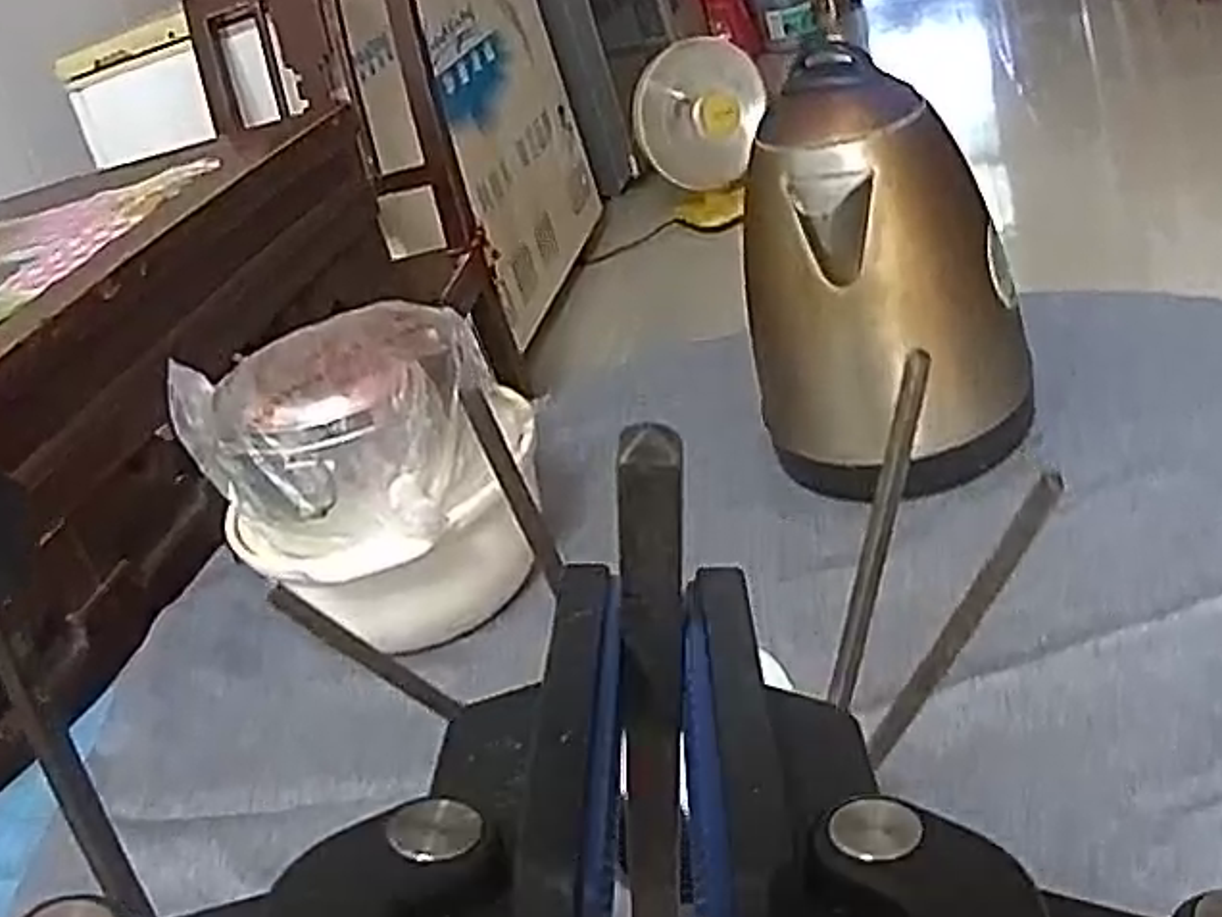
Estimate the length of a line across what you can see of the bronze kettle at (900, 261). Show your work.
True size ~ 13.4 cm
Edges: (747, 288), (1001, 244)
Size in pixels = sqrt((1001 - 747)**2 + (288 - 244)**2) = 258 px
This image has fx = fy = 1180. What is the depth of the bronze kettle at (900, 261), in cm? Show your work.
Distance = focal length * true size / size in pixels = 1180 * 13.4 / 258 = 61.3 cm
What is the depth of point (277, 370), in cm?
58.7
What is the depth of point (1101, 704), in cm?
43.6
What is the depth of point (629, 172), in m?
3.045
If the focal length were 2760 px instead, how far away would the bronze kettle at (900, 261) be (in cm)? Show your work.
Distance = focal length * true size / size in pixels = 2760 * 13.4 / 258 = 143.3 cm
